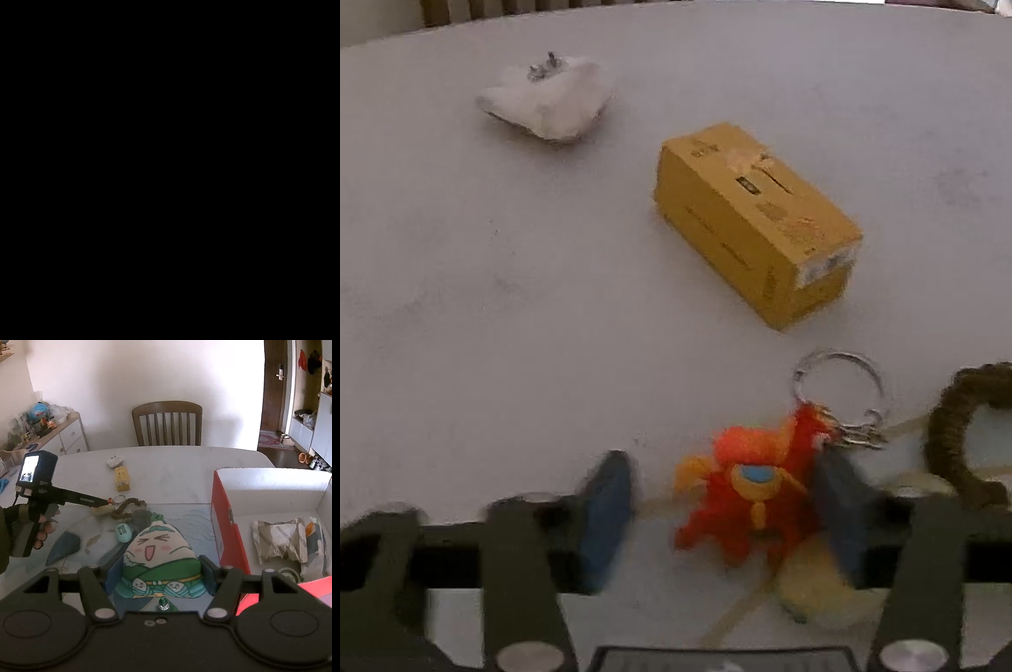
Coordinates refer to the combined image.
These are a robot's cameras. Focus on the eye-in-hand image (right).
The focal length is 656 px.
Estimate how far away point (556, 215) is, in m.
0.238
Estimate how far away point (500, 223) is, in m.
0.232
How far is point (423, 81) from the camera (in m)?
0.294
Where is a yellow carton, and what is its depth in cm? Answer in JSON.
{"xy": [757, 223], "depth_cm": 19.8}
